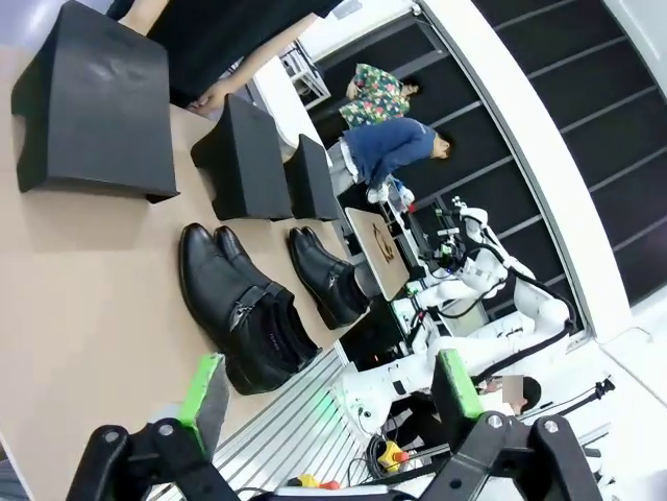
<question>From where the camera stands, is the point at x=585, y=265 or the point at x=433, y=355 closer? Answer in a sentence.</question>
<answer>Looking at the point at x=585, y=265 and the point at x=433, y=355, the camera sits closer to the point at x=433, y=355.</answer>
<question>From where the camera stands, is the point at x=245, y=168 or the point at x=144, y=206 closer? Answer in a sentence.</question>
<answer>Looking at the point at x=245, y=168 and the point at x=144, y=206, the camera sits closer to the point at x=144, y=206.</answer>
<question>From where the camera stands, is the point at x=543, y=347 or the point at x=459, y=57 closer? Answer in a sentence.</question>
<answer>Looking at the point at x=543, y=347 and the point at x=459, y=57, the camera sits closer to the point at x=543, y=347.</answer>
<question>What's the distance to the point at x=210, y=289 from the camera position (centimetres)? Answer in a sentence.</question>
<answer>The point at x=210, y=289 sits 50.3cm from the camera.</answer>
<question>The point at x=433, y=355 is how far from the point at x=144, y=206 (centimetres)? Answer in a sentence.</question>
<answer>The point at x=144, y=206 and the point at x=433, y=355 are 86.8cm apart.</answer>
